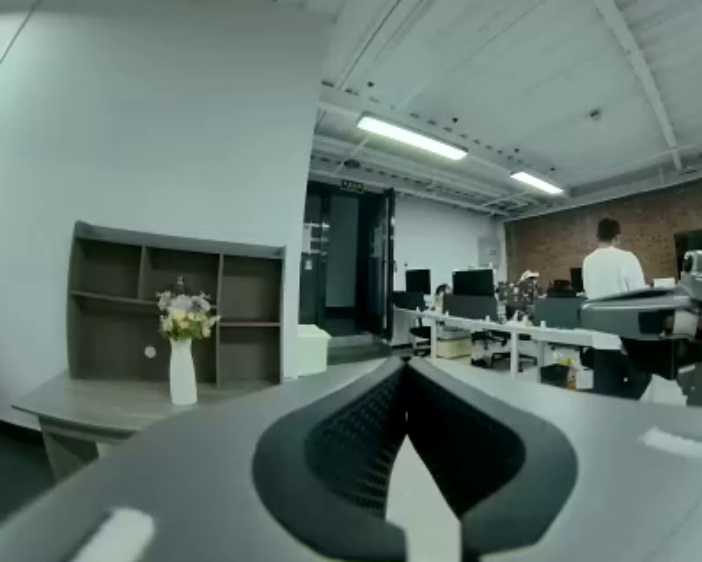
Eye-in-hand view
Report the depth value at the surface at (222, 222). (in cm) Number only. 113.0
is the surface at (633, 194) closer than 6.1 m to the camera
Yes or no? yes
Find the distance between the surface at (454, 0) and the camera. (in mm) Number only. 978
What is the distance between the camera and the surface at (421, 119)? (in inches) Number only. 93.7
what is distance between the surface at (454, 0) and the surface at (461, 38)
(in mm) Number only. 324
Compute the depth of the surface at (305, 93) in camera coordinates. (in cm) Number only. 123.0
